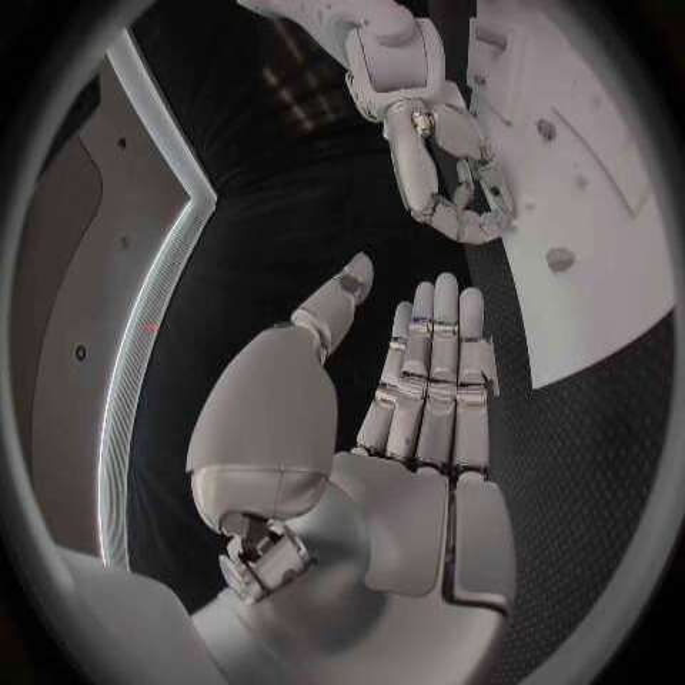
Prompt: If I'm looking through this camera, how far away is the point at <346, 132>? Round it.
Response: ~38 in

Prompt: If I'm looking through this camera, how far away is the point at <174, 333>? Round it.
Response: ~38 in

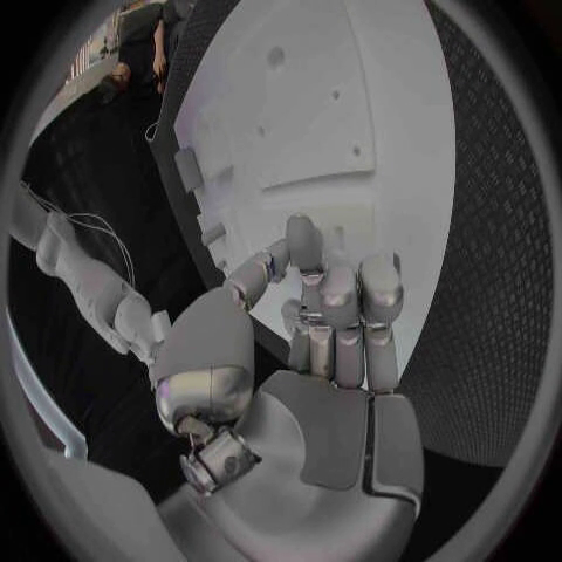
Prompt: If I'm looking through this camera, how far away is the point at <361, 171>? Round it.
Response: ~3 in

Prompt: If I'm looking through this camera, how far away is the point at <424, 232>? Round it.
Response: ~3 in

